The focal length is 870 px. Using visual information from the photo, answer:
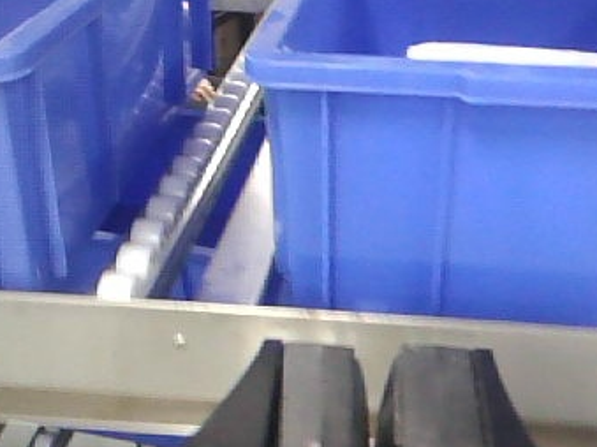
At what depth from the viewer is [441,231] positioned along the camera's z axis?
0.504 m

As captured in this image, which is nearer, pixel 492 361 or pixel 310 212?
pixel 492 361

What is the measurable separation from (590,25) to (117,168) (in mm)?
512

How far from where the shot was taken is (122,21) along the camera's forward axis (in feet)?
2.084

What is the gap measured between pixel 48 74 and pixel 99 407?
0.674 feet

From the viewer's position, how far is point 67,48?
21.49 inches

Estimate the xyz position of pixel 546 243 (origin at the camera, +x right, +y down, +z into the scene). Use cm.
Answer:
(14.6, 1.2, 50.4)

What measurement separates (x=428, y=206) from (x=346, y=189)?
49mm

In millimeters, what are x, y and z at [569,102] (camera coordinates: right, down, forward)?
(137, -61, 433)

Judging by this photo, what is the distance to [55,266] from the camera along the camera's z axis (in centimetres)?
56.6

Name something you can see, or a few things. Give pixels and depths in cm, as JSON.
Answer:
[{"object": "steel rail", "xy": [71, 349], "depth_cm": 54.3}]

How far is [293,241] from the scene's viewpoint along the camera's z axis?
0.526 m

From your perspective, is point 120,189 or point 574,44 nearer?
point 120,189

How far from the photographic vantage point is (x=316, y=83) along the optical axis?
1.488 feet

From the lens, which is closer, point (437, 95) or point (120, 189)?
point (437, 95)

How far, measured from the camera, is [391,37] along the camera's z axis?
0.911 metres

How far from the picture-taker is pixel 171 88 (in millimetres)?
793

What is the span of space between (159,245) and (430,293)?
0.213 m
